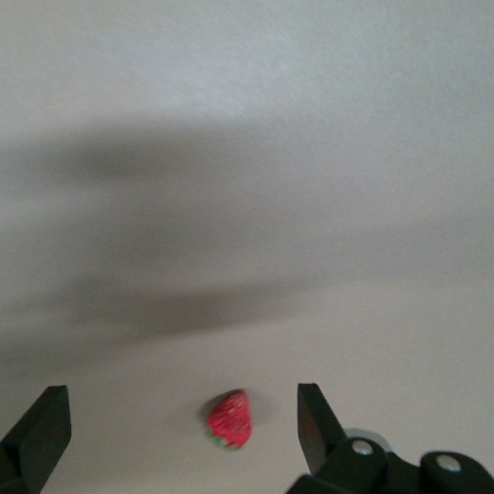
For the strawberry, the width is 3.1 cm.
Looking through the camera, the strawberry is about 27.4 cm away.
